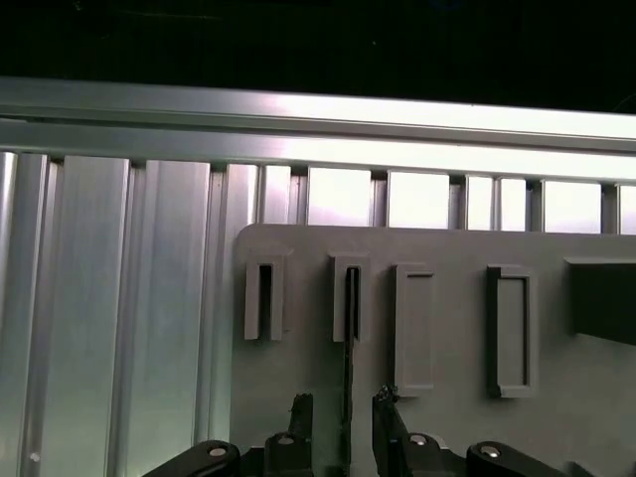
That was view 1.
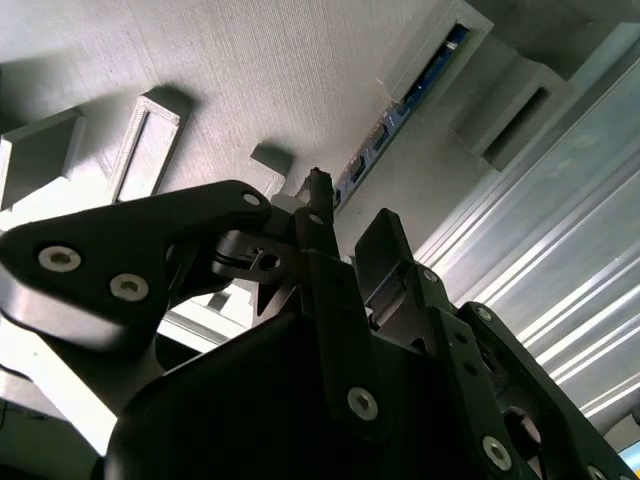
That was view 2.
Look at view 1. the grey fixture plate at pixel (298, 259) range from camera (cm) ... 18.5
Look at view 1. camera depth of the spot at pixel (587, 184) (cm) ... 20.0
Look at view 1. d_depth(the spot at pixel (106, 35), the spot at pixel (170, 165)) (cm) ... 74.7
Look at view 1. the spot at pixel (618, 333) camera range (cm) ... 16.0
